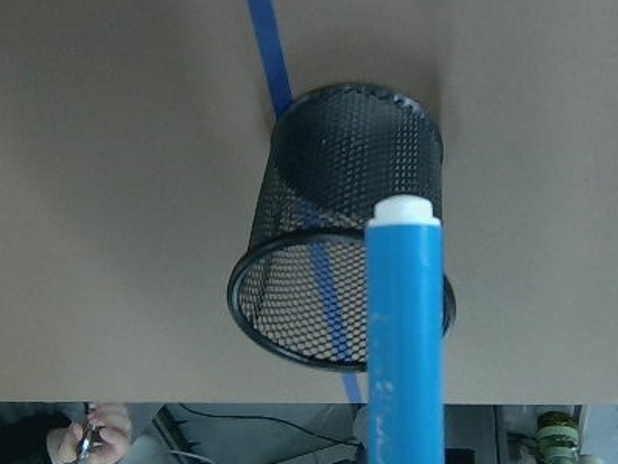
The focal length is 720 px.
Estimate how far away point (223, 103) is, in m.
0.333
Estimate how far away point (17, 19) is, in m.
0.310
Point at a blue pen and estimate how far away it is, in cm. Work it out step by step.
Pixel: (402, 231)
Edges: (369, 413), (440, 412)
Apparent span = sqrt((440 - 369)^2 + (413 - 412)^2) = 71 px
Real span: about 1.3 cm
Depth = focal length * real span / apparent span = 720 * 1.3 / 71 = 13.2 cm
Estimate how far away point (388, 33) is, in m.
0.298
